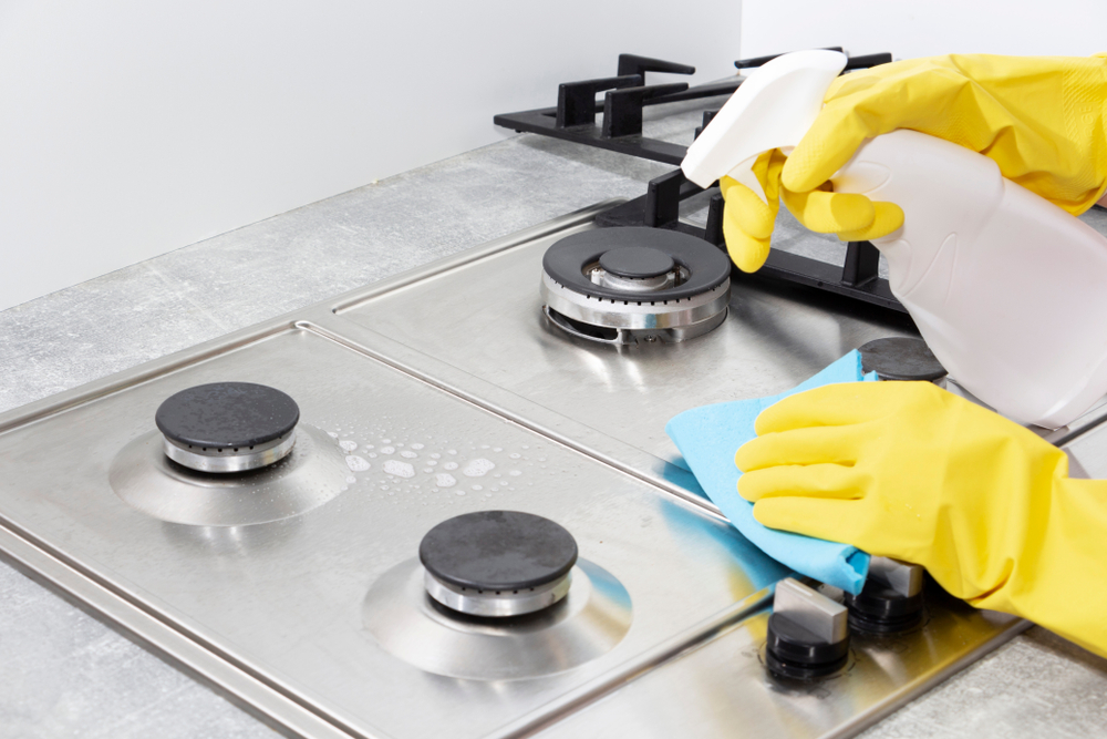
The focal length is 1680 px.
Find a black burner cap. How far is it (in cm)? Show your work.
Location: (638, 242)
Opposite edges: (542, 257), (728, 264)
Apparent size = sqrt((728 - 542)^2 + (264 - 257)^2) = 186 px
Physical size ≈ 12.9 cm
Distance from the camera = focal length * physical size / apparent size = 1680 * 12.9 / 186 = 116.5 cm
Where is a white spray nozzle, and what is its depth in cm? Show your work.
Location: (763, 115)
Opposite edges: (689, 178), (838, 52)
Apparent size = sqrt((838 - 689)^2 + (178 - 52)^2) = 195 px
Physical size ≈ 11.3 cm
Distance from the camera = focal length * physical size / apparent size = 1680 * 11.3 / 195 = 97.4 cm
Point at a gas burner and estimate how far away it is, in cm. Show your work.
Location: (497, 602)
Opposite edges: (362, 602), (630, 602)
Apparent size = 630 - 362 = 268 px
Physical size ≈ 13.3 cm
Distance from the camera = focal length * physical size / apparent size = 1680 * 13.3 / 268 = 83.4 cm
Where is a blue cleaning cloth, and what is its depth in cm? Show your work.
Location: (721, 478)
Opposite edges: (716, 404), (854, 593)
Apparent size = sqrt((854 - 716)^2 + (593 - 404)^2) = 234 px
Physical size ≈ 12.8 cm
Distance from the camera = focal length * physical size / apparent size = 1680 * 12.8 / 234 = 91.9 cm
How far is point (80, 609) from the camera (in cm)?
84.2
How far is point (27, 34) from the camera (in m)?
1.150
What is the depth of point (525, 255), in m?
1.251
